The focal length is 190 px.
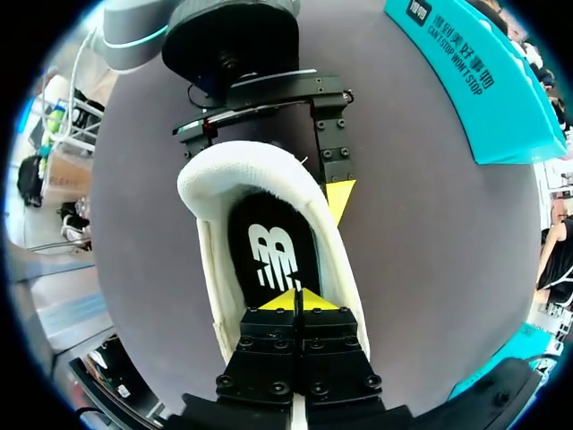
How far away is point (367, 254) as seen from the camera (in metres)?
0.17

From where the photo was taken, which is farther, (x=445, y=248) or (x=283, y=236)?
(x=445, y=248)

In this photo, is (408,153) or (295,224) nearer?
(295,224)

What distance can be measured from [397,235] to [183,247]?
220mm

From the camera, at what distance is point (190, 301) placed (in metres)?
0.17

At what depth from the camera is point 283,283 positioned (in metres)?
0.13

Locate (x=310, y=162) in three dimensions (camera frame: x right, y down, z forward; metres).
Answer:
(0.010, -0.054, 0.169)

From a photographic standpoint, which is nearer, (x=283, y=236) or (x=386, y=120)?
(x=283, y=236)

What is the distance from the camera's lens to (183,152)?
0.574 ft

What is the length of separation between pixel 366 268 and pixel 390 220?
51mm

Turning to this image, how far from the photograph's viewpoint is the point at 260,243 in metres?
0.12

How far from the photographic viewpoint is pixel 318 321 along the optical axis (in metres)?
0.08

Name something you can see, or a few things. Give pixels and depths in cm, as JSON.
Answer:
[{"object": "insole", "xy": [269, 252], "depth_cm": 12.4}]

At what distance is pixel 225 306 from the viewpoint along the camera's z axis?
84 millimetres

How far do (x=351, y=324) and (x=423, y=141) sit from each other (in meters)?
0.20

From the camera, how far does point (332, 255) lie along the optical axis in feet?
0.26

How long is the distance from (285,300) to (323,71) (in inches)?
9.17

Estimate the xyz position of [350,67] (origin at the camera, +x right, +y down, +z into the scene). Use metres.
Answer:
(0.062, -0.186, 0.167)
